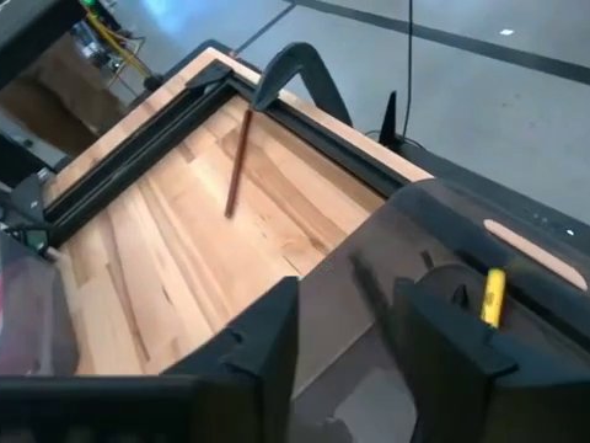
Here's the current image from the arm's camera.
Along the camera's viewing axis, point <273, 395> is 6.9 cm out.
Along the camera's viewing axis, the yellow pen @ <492, 297> is 23.7 cm out.
Looking at point <169, 143> and point <283, 331>, what sits nearer the lens is point <283, 331>.
The distance from point <257, 277> to the yellow pen @ <492, 297> is 19.0 cm.
From where the picture was taken, point <198, 192> is about 46.0 cm away.
The z-distance from the camera to point <385, 43> is 192.3 cm.
The distance from point <385, 43> to point <350, 193> is 181.9 cm.
The camera is separated from point <257, 277> by 35.1 cm.
